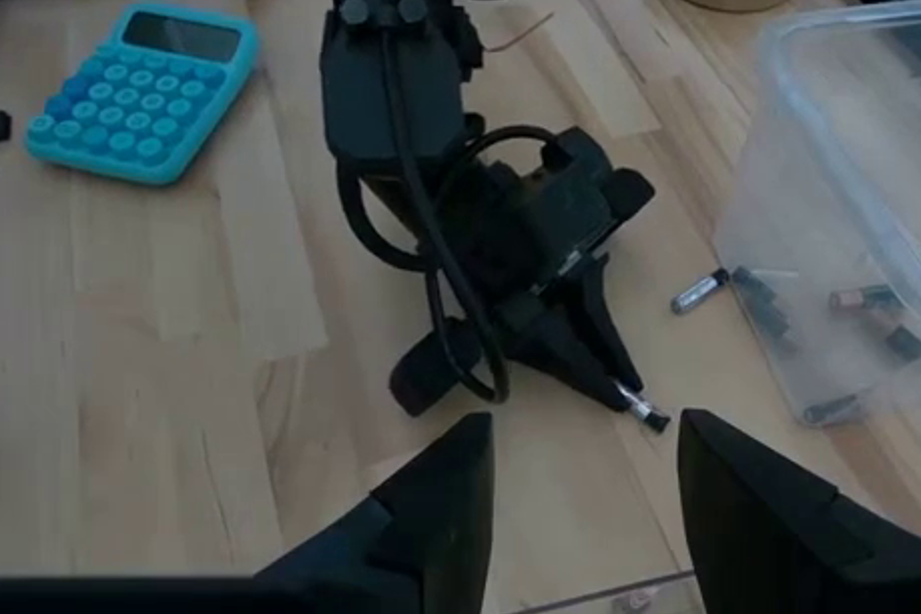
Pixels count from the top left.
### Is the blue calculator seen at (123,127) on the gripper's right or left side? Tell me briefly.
Easy: left.

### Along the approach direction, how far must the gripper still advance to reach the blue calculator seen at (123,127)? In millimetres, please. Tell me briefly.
Roughly 350 mm ahead of the tips.

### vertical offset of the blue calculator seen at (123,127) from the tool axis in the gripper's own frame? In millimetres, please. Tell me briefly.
Approximately 25 mm up.

